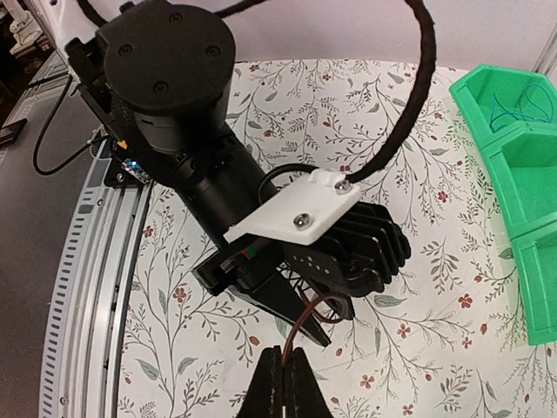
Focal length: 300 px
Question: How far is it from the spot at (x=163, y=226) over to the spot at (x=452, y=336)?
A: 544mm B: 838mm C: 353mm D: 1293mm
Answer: C

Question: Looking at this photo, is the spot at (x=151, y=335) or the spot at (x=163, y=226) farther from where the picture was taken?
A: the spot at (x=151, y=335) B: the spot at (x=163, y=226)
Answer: B

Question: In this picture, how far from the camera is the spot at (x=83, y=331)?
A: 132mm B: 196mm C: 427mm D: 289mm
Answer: D

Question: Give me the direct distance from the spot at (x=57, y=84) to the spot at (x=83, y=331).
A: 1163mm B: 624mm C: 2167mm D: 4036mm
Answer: B

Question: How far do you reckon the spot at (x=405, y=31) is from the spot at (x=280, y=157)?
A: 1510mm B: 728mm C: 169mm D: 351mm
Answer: D

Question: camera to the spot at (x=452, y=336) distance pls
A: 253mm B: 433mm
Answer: A

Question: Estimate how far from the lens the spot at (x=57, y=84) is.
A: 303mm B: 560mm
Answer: B

